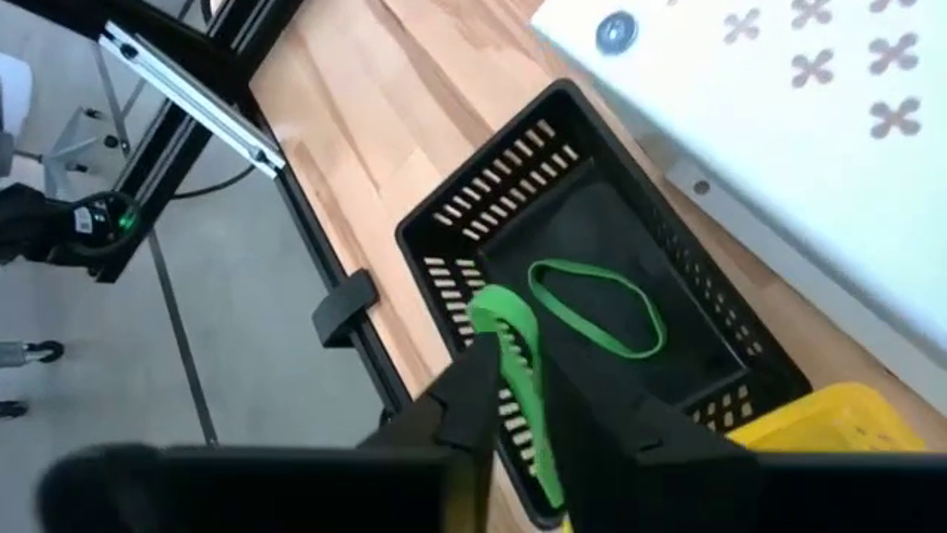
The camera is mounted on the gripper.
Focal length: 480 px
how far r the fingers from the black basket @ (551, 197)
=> 166 millimetres
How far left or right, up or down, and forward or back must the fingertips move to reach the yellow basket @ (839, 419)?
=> 100 millimetres to the right, 37 millimetres down, 23 millimetres forward
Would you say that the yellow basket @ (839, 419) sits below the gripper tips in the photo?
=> yes
